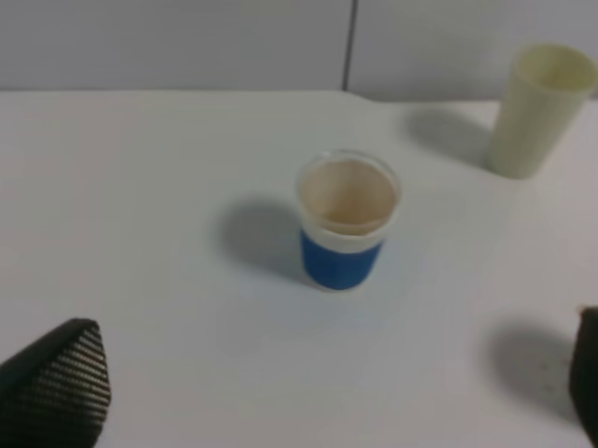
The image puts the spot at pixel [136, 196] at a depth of 45.5 centimetres.
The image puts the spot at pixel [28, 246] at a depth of 41.7 centimetres.
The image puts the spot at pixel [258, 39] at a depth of 52.9 centimetres.
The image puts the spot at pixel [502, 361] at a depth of 37.4 centimetres.
